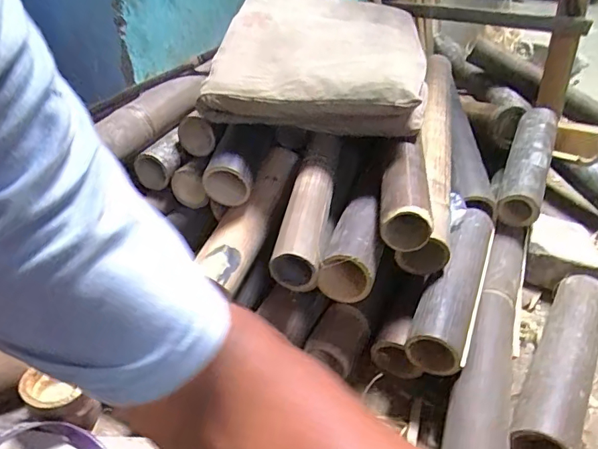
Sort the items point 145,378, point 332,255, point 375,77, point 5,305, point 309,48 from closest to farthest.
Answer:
point 5,305 → point 145,378 → point 332,255 → point 375,77 → point 309,48

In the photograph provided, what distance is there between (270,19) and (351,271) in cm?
45.6

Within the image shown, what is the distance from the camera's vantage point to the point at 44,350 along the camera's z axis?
0.625 feet

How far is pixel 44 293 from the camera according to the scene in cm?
17.5

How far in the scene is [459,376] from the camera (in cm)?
53.0

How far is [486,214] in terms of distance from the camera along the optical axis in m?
0.684

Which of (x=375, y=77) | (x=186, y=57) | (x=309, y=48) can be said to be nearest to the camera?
(x=375, y=77)

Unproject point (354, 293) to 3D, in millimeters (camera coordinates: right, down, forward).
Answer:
(61, 76, 519)

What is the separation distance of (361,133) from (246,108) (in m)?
0.157

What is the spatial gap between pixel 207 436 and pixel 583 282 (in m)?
0.617

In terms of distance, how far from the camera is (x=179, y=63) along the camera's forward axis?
829 millimetres

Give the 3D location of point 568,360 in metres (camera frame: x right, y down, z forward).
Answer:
(0.312, 0.157, 0.554)

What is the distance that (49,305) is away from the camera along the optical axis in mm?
177

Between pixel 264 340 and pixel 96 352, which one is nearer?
pixel 96 352

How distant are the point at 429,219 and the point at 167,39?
1.874 ft

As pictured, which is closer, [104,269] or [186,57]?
[104,269]

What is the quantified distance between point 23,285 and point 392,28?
27.81 inches

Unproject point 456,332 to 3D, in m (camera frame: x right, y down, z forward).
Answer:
(0.172, 0.119, 0.522)

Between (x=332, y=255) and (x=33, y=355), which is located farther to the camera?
(x=332, y=255)

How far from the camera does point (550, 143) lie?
0.774m

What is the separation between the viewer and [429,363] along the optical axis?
0.535 meters

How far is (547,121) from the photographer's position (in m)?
0.830

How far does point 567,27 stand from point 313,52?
56.3cm
